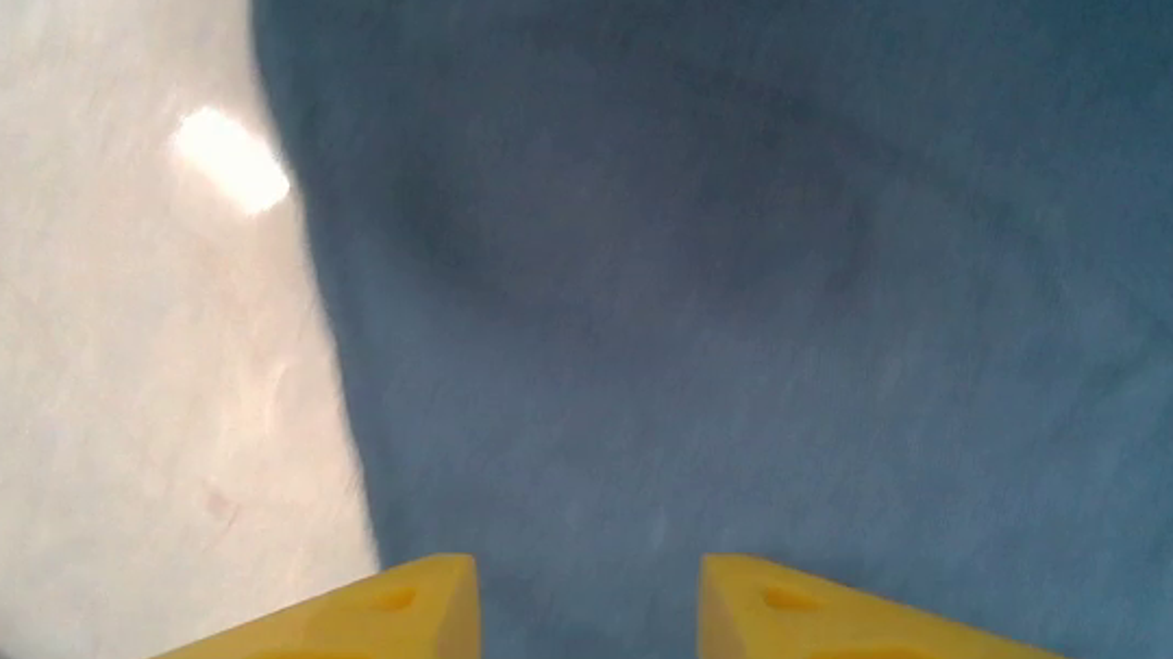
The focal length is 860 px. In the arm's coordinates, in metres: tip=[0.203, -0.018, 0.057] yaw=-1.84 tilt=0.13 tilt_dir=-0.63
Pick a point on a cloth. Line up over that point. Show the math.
Cloth: at (784, 131)
Where the gripper would land: (574, 413)
Offset right in the image ≈ 0.030 m
Offset up in the image ≈ 0.043 m
Image right, in the arm's axes = (cos(yaw), sin(yaw)) = (cos(-1.84), sin(-1.84)) = (-0.266, -0.964)
Image up, in the arm's axes = (-sin(yaw), cos(yaw)) = (0.964, -0.266)
Move = offset right * image right + offset up * image up = 0.030 * (-0.266, -0.964) + 0.043 * (0.964, -0.266) = (0.033, -0.040) m
New position = tip + move = (0.203, -0.018) + (0.033, -0.040) = (0.236, -0.058) m
Distance to move = sqrt(0.033^2 + (-0.040)^2) = 0.052 m
Already lined up (within 0.02 m)? 0.052 >= 0.02, so no
